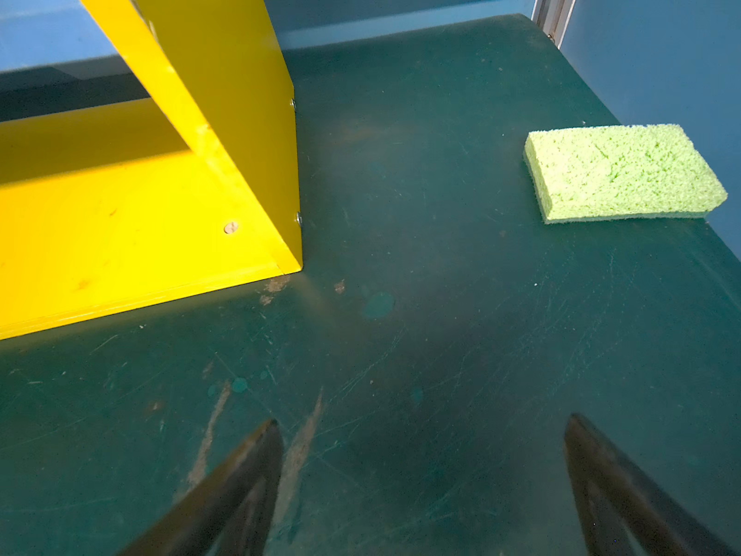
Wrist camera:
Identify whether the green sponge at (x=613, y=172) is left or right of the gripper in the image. right
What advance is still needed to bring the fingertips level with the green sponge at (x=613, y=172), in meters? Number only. 0.161
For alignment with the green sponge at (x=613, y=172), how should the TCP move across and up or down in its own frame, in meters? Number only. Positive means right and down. 0.143, -0.037
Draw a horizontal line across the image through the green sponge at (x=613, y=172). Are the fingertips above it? no
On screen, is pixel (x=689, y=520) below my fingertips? yes
